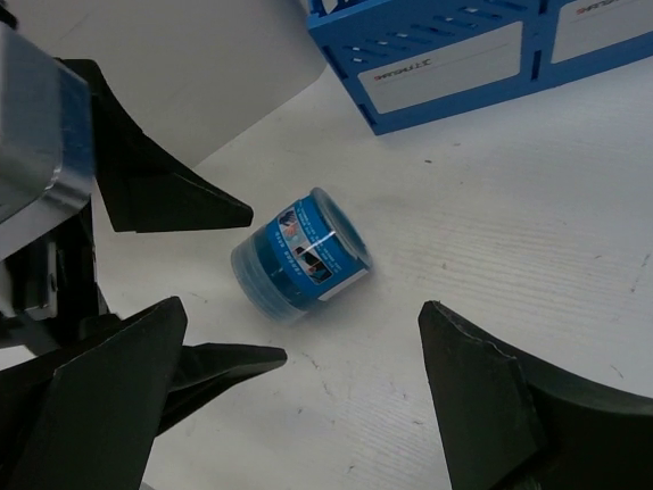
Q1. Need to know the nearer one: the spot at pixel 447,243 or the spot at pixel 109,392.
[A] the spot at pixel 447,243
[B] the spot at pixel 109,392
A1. [B] the spot at pixel 109,392

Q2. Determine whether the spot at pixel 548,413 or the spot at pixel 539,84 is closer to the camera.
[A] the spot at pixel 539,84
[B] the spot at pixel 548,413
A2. [B] the spot at pixel 548,413

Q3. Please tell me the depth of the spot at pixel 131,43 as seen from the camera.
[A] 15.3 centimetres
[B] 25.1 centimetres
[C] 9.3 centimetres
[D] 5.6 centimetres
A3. [B] 25.1 centimetres

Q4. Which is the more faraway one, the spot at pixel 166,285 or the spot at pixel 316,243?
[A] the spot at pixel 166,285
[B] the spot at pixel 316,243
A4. [A] the spot at pixel 166,285

